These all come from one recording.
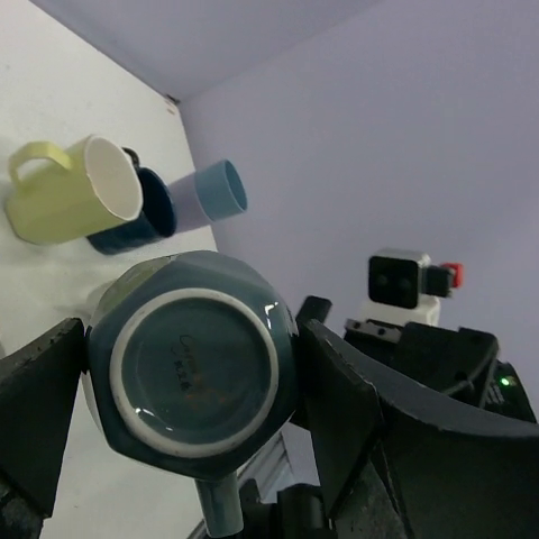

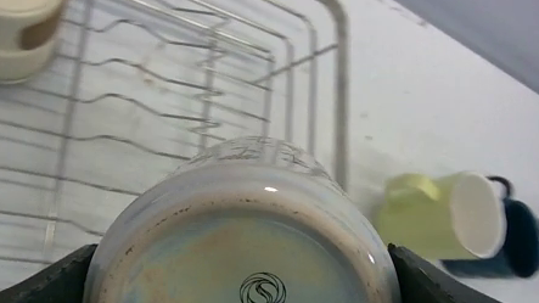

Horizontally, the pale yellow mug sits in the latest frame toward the right.
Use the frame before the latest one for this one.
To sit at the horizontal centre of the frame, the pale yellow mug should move right.
